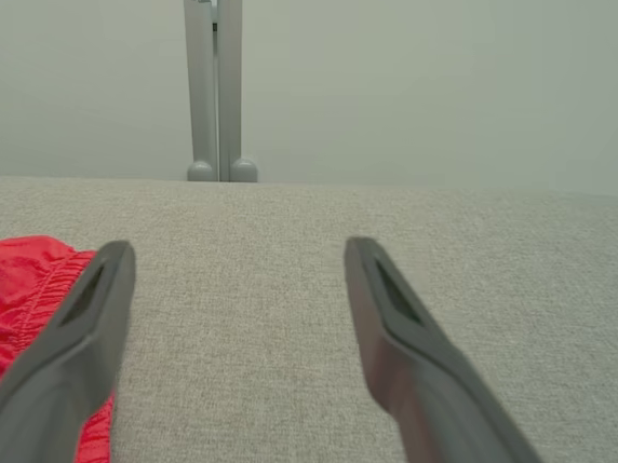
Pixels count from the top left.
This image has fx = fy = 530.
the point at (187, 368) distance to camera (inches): 10
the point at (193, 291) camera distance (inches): 11
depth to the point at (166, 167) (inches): 29
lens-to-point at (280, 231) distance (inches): 14
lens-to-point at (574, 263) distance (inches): 14
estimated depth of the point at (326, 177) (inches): 31
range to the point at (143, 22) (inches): 25
